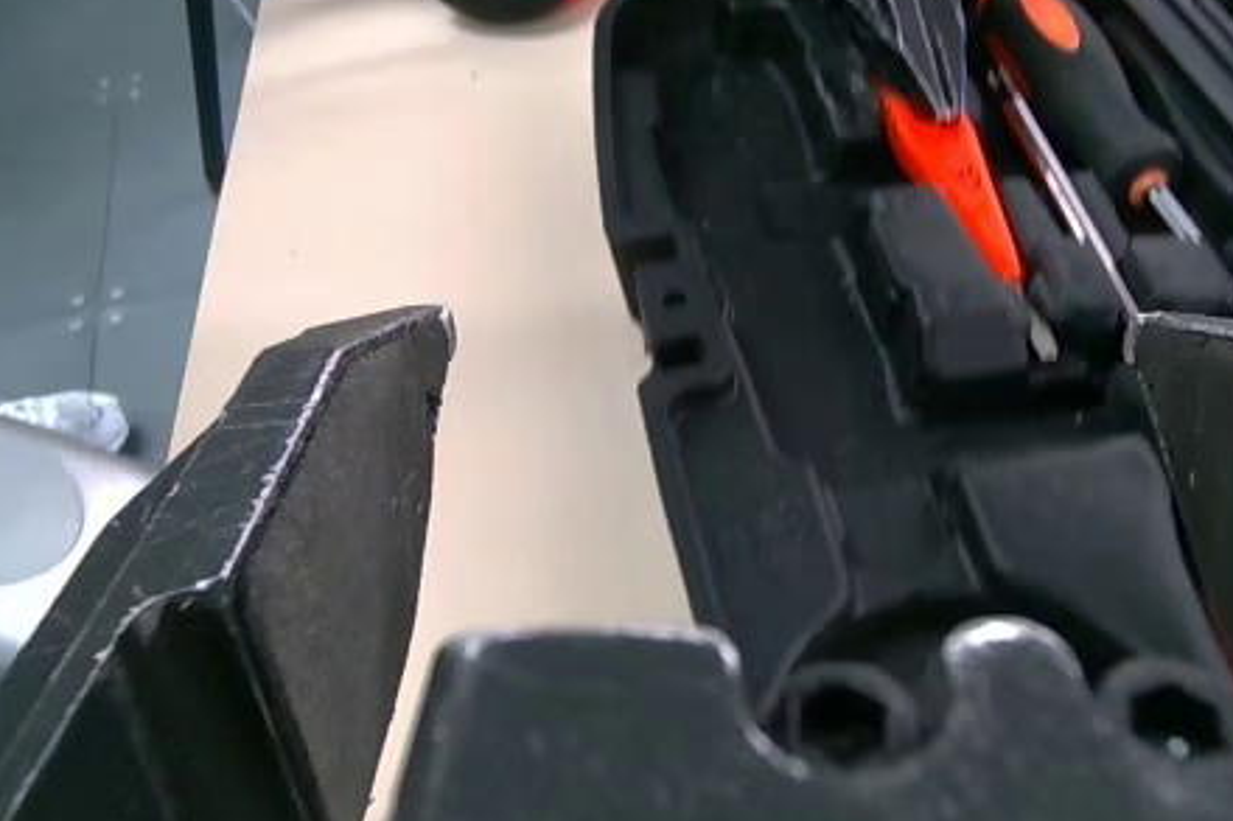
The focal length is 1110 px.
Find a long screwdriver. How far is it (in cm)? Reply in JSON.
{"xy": [1043, 37], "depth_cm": 26.9}
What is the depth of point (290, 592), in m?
0.063
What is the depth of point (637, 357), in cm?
23.0
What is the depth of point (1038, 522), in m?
0.178
